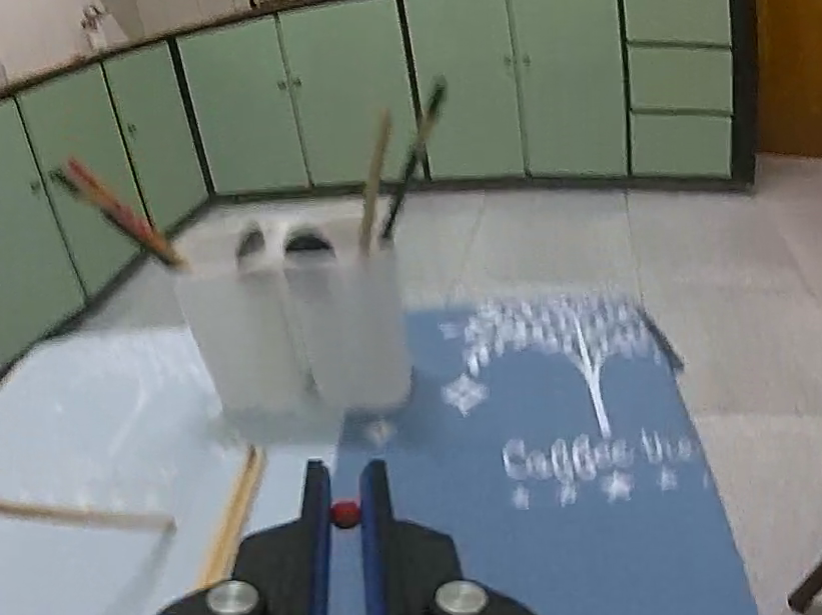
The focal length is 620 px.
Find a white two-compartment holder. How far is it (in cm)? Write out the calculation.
Pixel: (287, 332)
Opposite edges: (191, 330), (400, 301)
Apparent size = √((400 − 191)² + (330 − 301)²) = 211 px
True size ≈ 14.2 cm
Distance from the camera = focal length × true size ÷ apparent size = 620 × 14.2 ÷ 211 = 41.7 cm
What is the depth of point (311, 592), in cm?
8.4
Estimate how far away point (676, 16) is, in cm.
155.8
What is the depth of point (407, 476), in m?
0.361
